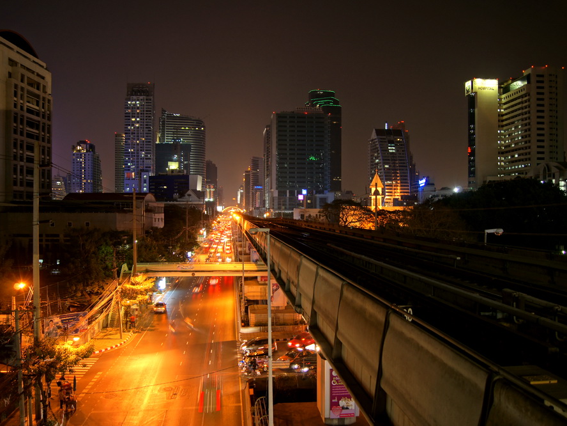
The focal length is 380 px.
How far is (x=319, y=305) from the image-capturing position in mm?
10240

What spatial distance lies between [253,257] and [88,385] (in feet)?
80.5

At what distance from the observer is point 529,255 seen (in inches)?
732

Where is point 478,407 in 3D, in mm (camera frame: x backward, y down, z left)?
(-3675, 1895, -1907)

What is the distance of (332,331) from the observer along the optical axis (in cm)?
915

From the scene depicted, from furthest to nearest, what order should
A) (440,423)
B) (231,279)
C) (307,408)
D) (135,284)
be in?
(231,279), (135,284), (307,408), (440,423)

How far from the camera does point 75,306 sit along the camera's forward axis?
33782 millimetres

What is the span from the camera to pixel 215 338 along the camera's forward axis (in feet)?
109

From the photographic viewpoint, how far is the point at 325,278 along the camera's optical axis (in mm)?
9763

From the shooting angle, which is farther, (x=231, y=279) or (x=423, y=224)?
(x=231, y=279)

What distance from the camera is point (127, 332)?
1336 inches

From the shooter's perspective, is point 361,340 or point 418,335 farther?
point 361,340

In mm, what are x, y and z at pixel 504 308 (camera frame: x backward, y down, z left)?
(-6001, 1525, -3521)

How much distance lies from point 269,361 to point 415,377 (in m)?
9.67

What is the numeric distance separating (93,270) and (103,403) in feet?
55.2

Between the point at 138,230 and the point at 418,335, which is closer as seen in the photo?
the point at 418,335

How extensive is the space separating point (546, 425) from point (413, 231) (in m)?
52.0

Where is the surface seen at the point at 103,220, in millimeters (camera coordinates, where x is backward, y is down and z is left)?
(-52797, 1135, 25263)

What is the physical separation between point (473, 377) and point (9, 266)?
42786 millimetres

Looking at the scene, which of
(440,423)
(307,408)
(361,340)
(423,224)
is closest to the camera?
(440,423)

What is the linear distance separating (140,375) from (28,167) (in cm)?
5680

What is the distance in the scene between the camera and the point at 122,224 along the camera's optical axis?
181 ft

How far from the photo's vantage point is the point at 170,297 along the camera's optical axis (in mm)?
51088
